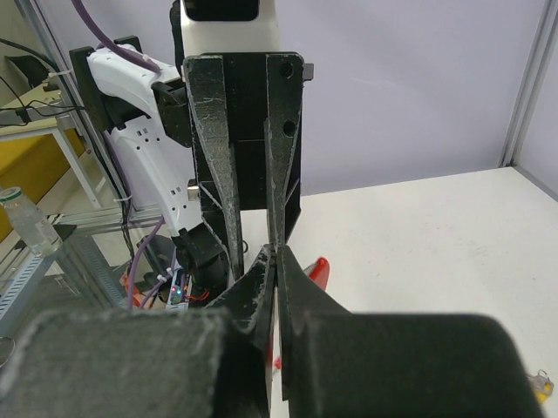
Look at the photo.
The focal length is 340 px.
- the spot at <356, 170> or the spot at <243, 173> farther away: the spot at <356, 170>
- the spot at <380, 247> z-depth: 67.9 cm
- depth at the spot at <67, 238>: 84.4 cm
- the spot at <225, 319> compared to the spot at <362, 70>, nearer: the spot at <225, 319>
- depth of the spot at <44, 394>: 2.9 cm
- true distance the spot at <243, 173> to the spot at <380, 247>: 51.7 cm
